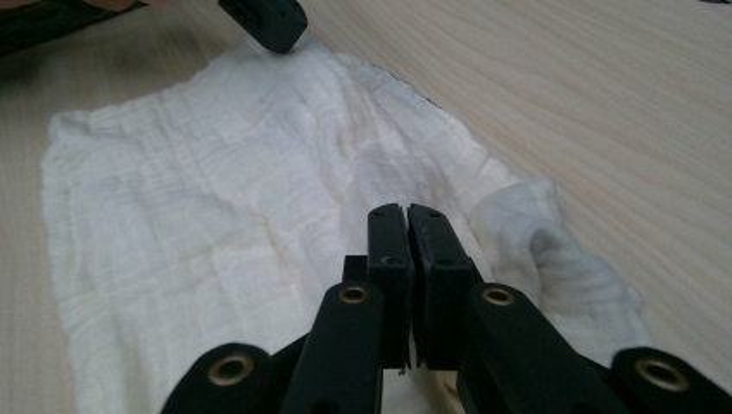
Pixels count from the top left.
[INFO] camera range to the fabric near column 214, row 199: 186 mm
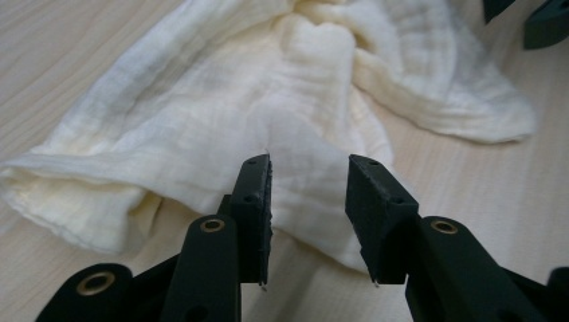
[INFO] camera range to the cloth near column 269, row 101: 155 mm
